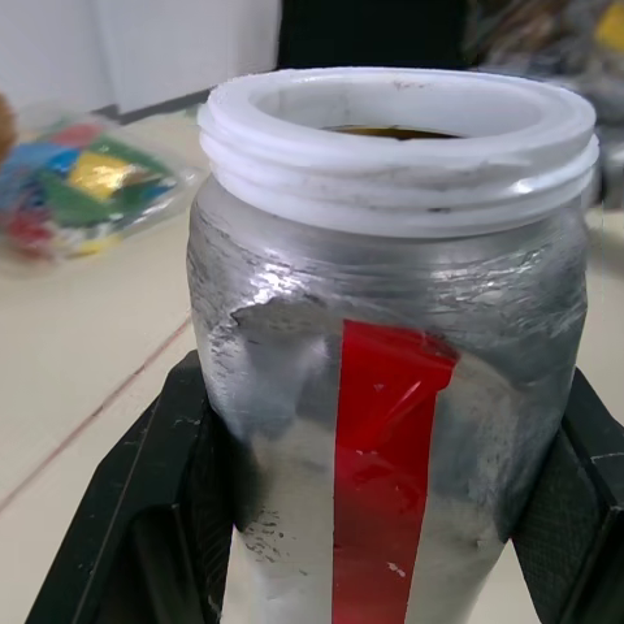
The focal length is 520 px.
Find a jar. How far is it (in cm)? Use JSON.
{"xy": [386, 286], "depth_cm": 5.4}
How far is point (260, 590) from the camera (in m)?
0.083
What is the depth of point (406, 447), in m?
0.058
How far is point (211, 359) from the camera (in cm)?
6.4
